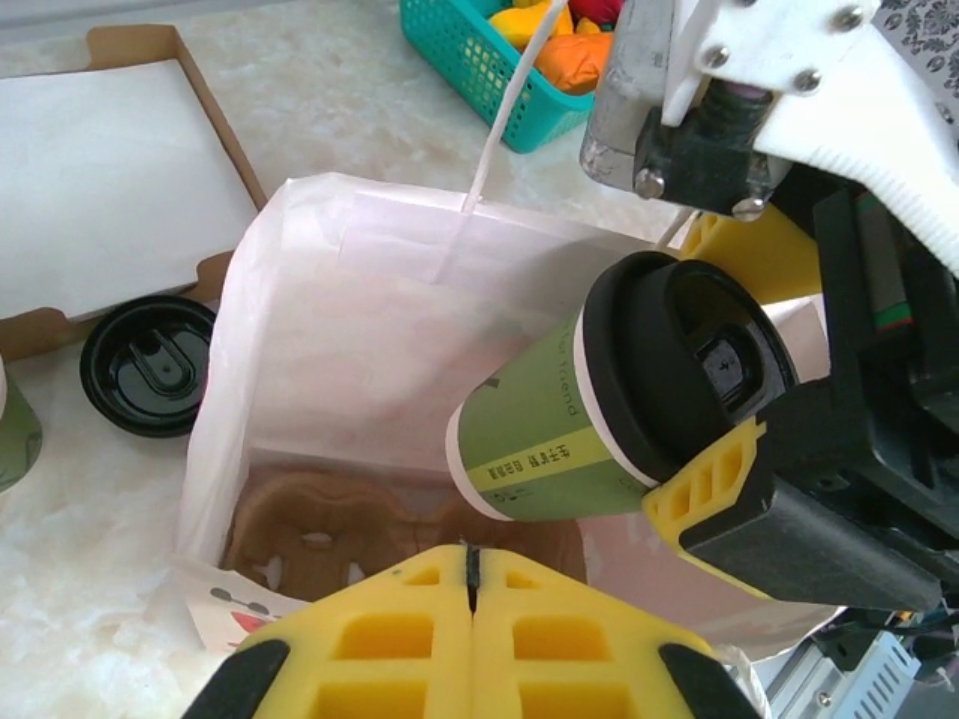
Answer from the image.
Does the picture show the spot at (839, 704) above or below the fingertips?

Below

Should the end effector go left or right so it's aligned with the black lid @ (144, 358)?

Left

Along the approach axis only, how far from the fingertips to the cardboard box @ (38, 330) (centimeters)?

Around 25.6 cm

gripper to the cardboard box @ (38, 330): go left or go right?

Left

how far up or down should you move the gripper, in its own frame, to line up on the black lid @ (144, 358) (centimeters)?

9.1 cm down

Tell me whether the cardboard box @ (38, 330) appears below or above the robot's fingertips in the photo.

Above

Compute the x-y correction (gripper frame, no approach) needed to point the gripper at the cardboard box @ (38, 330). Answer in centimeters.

26.5 cm left and 6.5 cm down

